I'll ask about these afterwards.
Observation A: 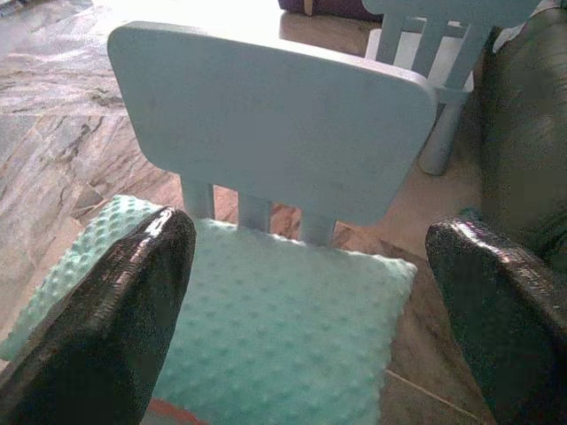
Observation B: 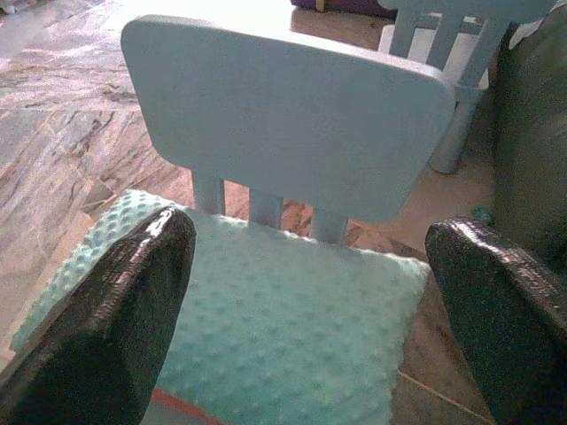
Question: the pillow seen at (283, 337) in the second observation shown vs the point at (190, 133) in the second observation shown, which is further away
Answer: The point at (190, 133) in the second observation shown

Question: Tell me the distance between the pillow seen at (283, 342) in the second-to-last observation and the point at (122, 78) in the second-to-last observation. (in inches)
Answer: Roughly 14.3 inches

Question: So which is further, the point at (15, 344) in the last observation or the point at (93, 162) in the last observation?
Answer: The point at (93, 162) in the last observation

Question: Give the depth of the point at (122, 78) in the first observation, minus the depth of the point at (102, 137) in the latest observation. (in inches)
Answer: -33.4 inches

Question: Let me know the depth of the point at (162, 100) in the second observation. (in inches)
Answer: Roughly 17.7 inches

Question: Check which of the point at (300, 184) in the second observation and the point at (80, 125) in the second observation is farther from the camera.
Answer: The point at (80, 125) in the second observation

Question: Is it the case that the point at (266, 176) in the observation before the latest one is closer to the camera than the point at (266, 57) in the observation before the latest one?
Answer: No

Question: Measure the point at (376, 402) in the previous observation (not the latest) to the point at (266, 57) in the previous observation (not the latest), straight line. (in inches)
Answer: Roughly 14.0 inches

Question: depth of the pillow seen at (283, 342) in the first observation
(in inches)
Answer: Roughly 14.2 inches

